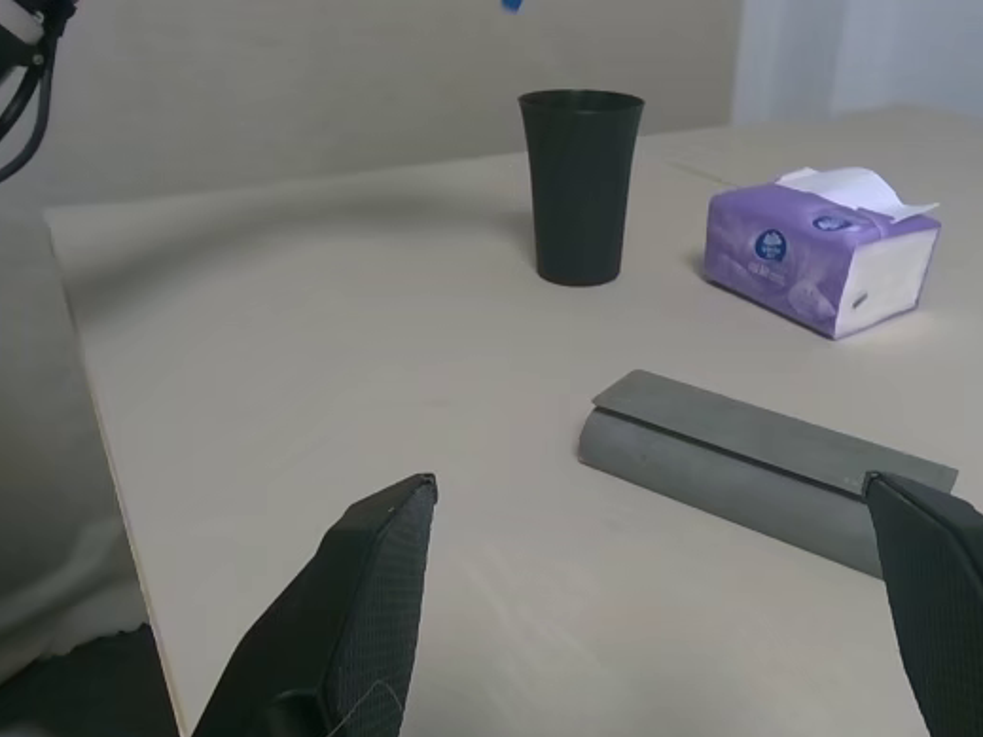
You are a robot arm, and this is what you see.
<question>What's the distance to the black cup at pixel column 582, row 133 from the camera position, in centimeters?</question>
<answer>46.5</answer>
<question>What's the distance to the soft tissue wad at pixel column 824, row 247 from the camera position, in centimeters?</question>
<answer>45.6</answer>
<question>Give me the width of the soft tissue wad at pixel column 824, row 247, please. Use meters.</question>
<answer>0.150</answer>
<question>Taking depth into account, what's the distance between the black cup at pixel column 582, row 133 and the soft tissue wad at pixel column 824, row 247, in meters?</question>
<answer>0.166</answer>
